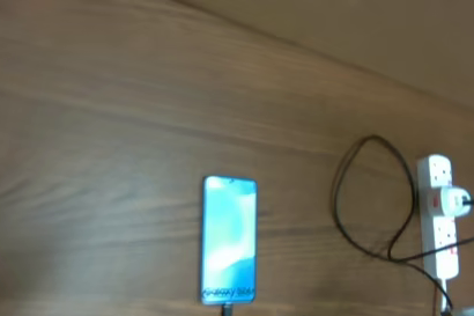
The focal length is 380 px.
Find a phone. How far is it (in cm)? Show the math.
Position in the image: (229, 198)
Endpoints: (227, 302), (231, 177)
Span in pixels = √((231 - 227)² + (302 - 177)²) = 125 px
True span ≈ 15.6 cm
Distance = focal length × true span / span in pixels = 380 × 15.6 / 125 = 47.4 cm
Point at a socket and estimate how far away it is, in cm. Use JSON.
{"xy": [435, 166], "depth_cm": 62.9}
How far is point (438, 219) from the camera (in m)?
0.620
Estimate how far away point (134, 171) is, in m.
0.439
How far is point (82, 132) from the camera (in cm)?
41.8
